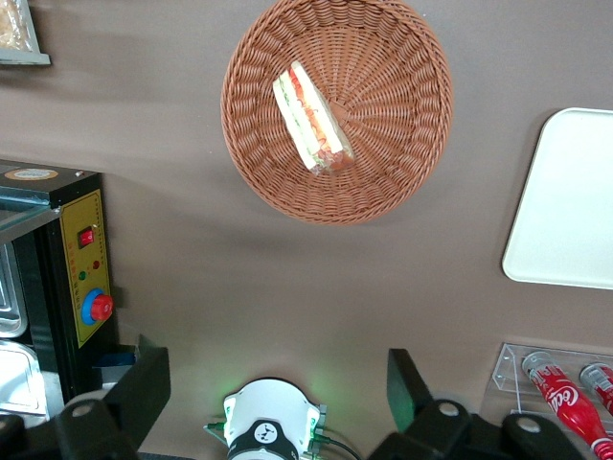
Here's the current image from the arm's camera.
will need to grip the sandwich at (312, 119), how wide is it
Around 5.6 cm, I'd say.
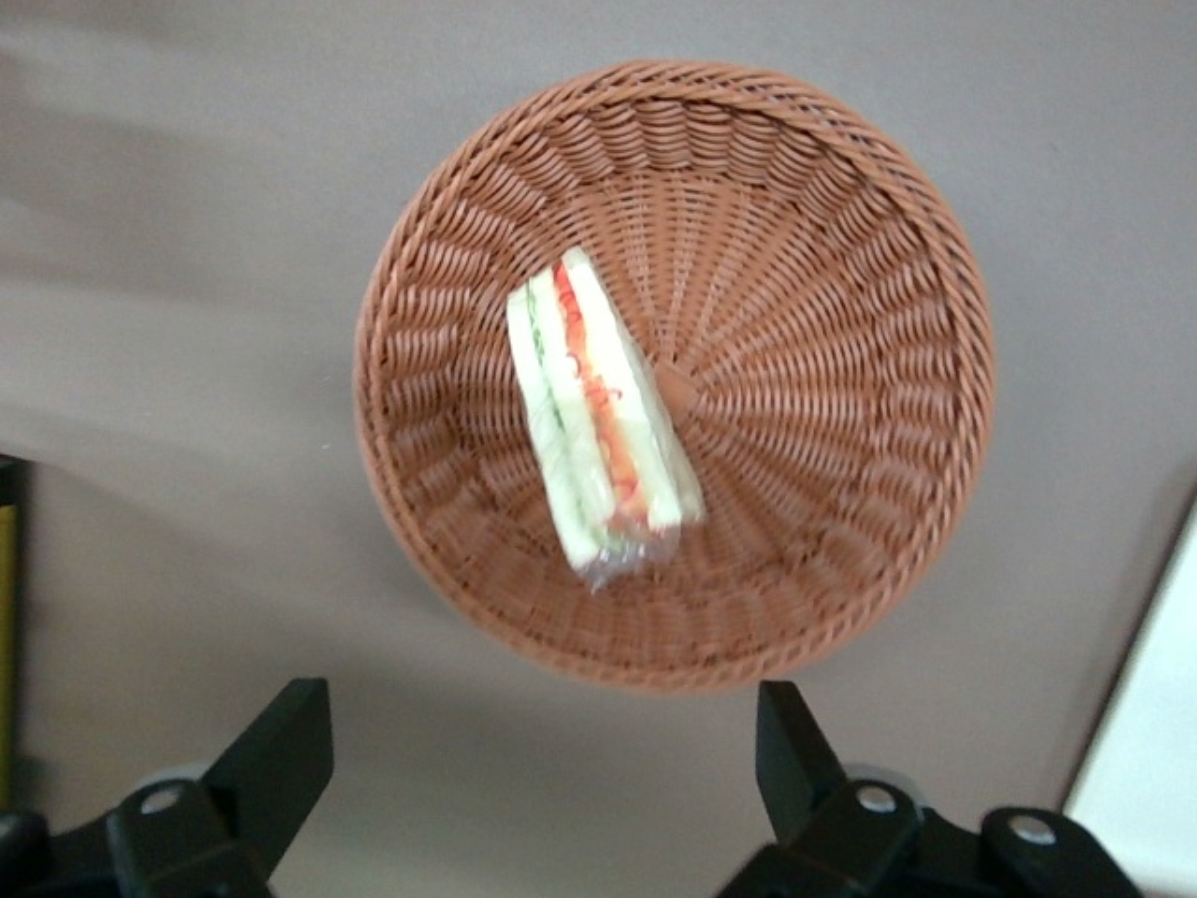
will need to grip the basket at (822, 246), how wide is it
Around 28.9 cm, I'd say.
